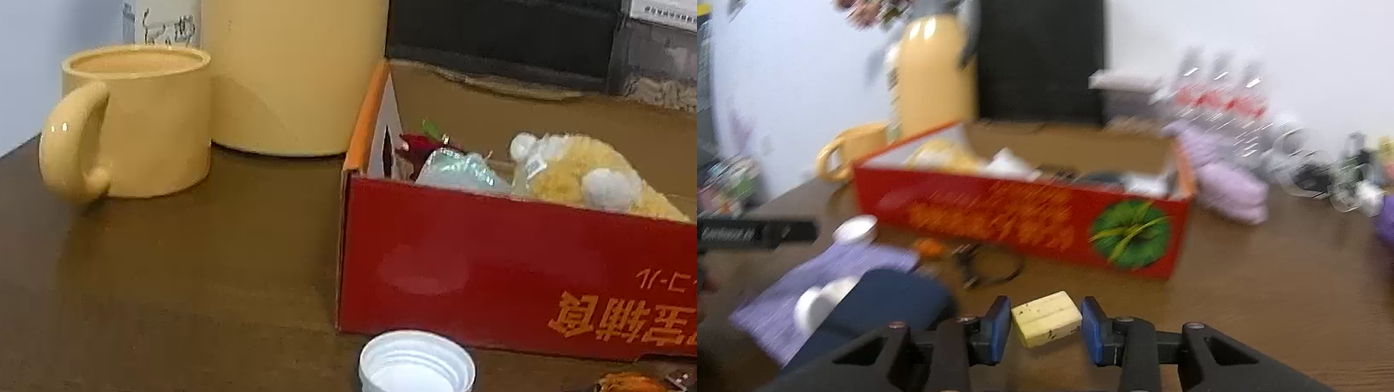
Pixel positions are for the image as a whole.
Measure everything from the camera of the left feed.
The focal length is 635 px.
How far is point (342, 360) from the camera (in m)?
0.244
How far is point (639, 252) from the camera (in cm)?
22.3
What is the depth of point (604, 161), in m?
0.233
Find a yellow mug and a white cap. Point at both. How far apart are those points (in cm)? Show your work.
Yellow mug: at (130, 133), depth: about 34.0 cm
White cap: at (417, 373), depth: about 21.4 cm
Difference in the image plane: about 18.1 cm
Depth difference = 34.0 - 21.4 = 12.6 cm
Distance = sqrt(difference in the image plane^2 + depth difference^2) = sqrt(18.1^2 + 12.6^2) = 22.1 cm
